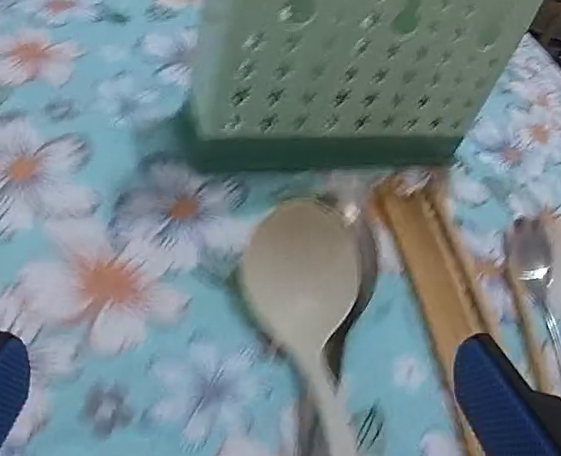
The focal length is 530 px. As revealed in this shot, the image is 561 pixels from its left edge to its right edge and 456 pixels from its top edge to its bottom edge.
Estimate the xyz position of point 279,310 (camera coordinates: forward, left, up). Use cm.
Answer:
(22.0, 0.0, -3.5)

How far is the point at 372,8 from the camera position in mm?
228

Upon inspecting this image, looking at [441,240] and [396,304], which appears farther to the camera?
[441,240]

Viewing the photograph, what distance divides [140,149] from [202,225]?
0.06 m

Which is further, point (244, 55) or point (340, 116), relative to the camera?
point (340, 116)

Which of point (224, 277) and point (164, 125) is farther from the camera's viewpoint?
point (164, 125)

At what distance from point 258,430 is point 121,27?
0.882ft

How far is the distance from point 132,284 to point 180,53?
7.15 inches

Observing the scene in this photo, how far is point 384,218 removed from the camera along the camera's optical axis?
281 millimetres

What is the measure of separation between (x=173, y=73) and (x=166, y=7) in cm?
8.6

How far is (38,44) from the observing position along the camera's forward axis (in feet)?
0.93

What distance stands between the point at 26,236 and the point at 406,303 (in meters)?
0.18

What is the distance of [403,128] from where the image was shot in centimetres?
30.3

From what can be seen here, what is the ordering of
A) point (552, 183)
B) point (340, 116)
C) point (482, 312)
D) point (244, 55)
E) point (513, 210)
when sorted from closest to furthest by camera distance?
point (244, 55) < point (482, 312) < point (340, 116) < point (513, 210) < point (552, 183)

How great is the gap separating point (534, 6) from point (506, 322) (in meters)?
0.17

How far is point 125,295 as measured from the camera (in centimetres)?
20.7

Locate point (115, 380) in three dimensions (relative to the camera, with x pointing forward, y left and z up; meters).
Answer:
(0.183, 0.060, -0.057)

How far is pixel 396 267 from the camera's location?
26.2 cm

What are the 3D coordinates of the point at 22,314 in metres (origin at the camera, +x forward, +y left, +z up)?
(0.182, 0.098, -0.034)

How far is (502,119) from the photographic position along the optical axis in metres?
0.38

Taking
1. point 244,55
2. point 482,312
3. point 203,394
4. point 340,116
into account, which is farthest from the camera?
point 340,116

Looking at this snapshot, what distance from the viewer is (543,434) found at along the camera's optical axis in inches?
2.96

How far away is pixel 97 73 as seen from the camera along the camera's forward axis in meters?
0.29
